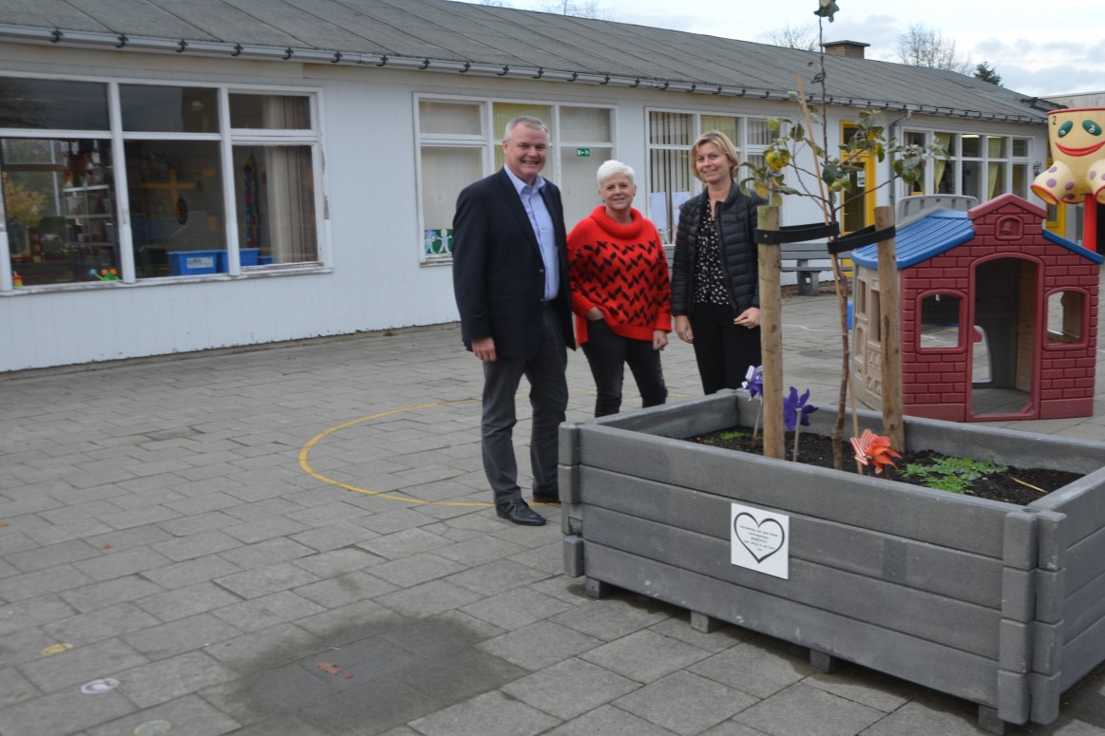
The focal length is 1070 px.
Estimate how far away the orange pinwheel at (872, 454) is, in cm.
387.5
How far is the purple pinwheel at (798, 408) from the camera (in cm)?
438.3
